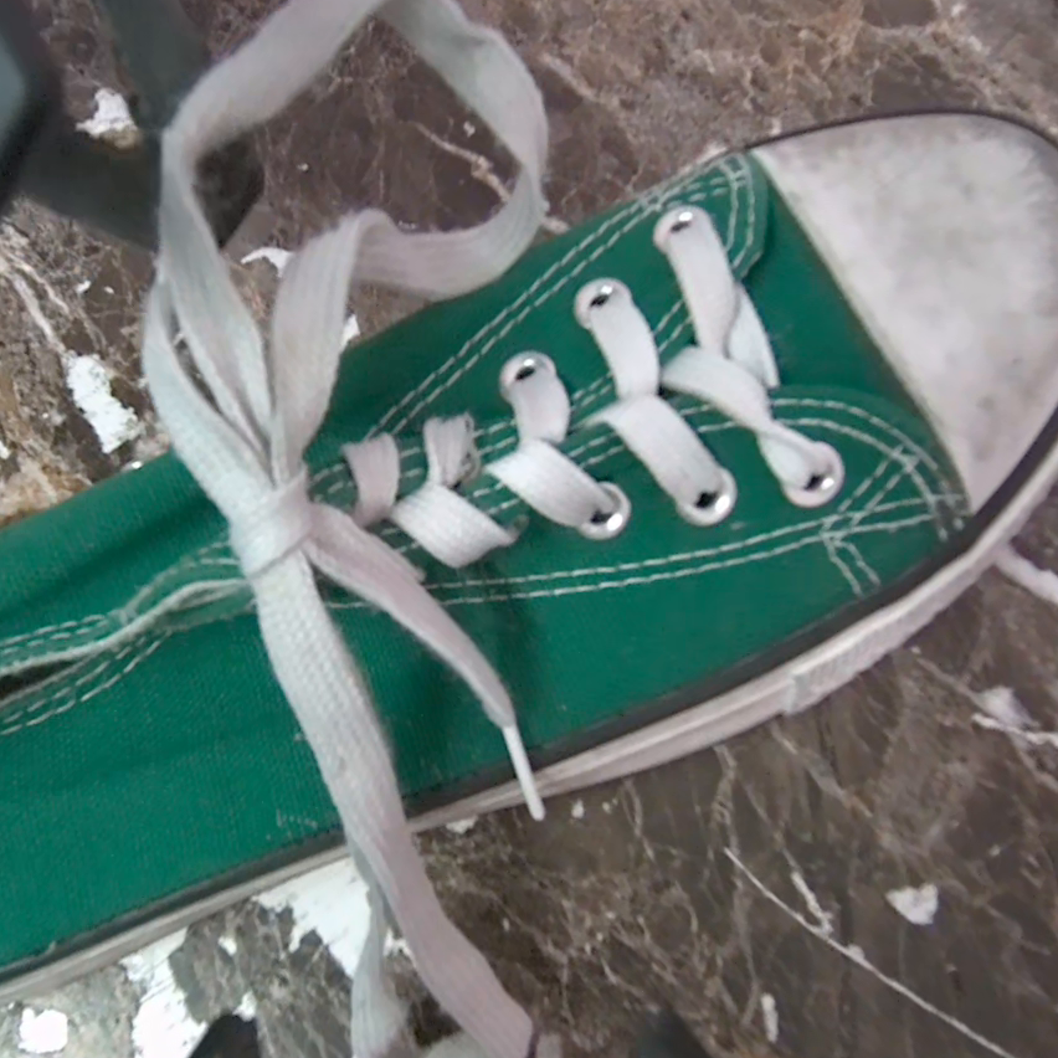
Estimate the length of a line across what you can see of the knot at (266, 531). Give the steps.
Real size ≈ 1.1 cm
Edge pixels: (235, 552), (313, 502)
Size in pixels = √((313 − 235)² + (552 − 502)²) = 93 px
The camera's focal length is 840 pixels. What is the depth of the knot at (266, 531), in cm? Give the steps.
Distance = focal length × real size / size in pixels = 840 × 1.1 / 93 = 9.9 cm
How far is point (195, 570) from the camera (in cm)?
12.1
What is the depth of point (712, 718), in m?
0.14
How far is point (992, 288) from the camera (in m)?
0.14
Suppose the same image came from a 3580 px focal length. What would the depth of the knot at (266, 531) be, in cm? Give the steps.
Distance = focal length × real size / size in pixels = 3580 × 1.1 / 93 = 42.3 cm
